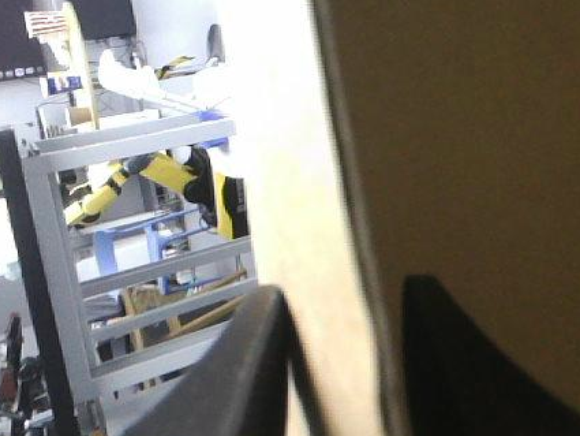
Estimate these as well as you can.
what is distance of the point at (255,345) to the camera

96 millimeters

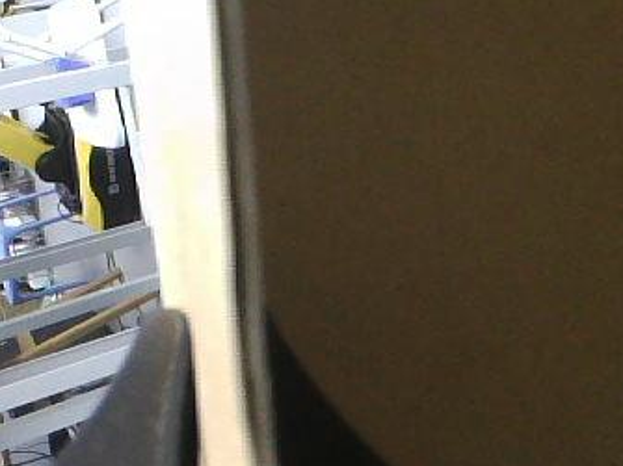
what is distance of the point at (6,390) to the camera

1648 millimeters

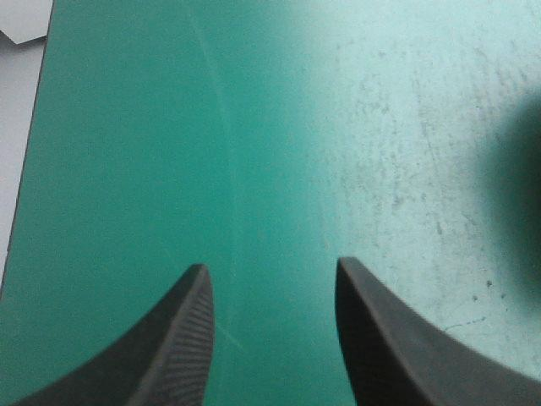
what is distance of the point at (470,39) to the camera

347 millimeters

